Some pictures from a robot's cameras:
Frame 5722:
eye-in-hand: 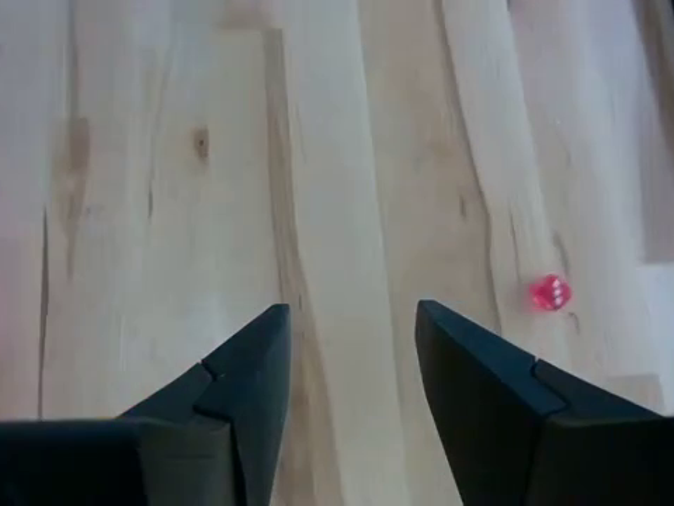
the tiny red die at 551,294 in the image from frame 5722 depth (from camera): 23 centimetres
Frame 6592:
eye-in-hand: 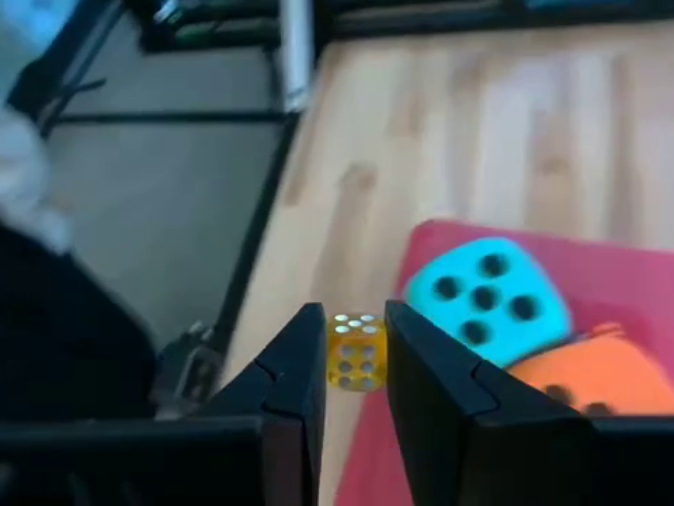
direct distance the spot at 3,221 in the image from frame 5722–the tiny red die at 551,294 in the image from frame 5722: 28 centimetres
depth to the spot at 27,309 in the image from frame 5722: 22 centimetres
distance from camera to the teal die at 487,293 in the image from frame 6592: 29 centimetres
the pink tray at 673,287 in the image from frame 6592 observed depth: 34 centimetres
